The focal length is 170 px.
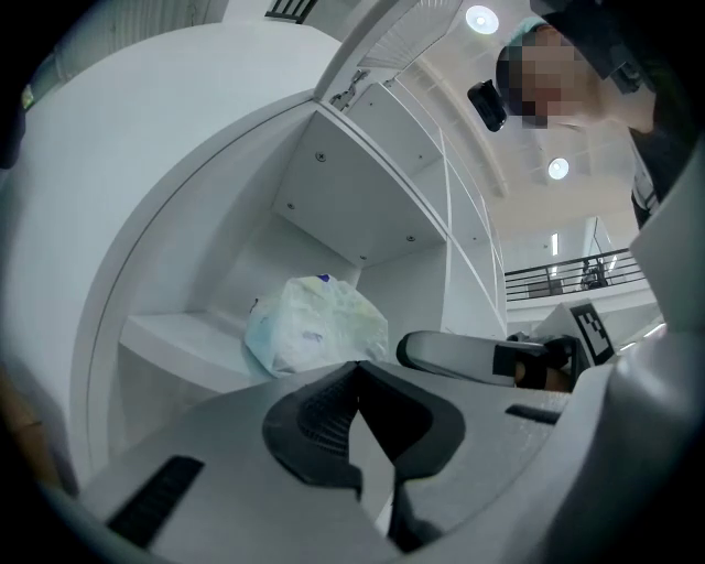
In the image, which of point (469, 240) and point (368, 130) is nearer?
point (368, 130)

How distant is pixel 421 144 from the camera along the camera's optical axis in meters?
0.366

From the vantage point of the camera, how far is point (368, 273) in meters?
0.387

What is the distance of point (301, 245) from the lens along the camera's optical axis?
0.346 meters

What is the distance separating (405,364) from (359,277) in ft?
1.007

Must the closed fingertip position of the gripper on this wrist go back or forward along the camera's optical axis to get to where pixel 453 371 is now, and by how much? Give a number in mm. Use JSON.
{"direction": "back", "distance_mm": 19}

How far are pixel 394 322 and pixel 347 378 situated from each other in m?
0.177

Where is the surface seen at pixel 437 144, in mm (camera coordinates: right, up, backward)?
(282, 454, -428)

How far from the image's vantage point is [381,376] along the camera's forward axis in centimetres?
8.4

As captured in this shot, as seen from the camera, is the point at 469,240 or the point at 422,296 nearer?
the point at 422,296

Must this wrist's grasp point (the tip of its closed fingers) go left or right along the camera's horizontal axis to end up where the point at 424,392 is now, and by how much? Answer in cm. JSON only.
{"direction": "right", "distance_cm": 2.4}

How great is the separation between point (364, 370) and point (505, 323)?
2.809 ft

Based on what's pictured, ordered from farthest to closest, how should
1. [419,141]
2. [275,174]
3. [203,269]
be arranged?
1. [419,141]
2. [275,174]
3. [203,269]

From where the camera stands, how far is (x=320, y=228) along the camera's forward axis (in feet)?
1.049

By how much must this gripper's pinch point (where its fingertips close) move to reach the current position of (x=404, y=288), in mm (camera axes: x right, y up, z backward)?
(79, 41, -164)

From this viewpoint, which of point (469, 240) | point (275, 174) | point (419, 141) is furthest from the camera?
point (469, 240)

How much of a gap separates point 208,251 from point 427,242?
0.969 feet

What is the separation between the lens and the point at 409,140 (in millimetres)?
367

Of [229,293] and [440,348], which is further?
[229,293]

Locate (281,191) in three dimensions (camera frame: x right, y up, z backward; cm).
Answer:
(-12.2, 15.2, -24.9)

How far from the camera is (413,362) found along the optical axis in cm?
10.9

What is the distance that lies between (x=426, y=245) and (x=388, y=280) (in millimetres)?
98

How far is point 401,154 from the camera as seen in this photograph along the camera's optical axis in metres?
0.412

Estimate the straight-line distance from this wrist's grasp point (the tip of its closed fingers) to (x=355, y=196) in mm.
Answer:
210

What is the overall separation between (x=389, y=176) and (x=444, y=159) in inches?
13.80

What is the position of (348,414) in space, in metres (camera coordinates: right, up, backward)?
(-0.003, -0.087, -0.090)

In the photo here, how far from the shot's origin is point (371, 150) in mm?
165
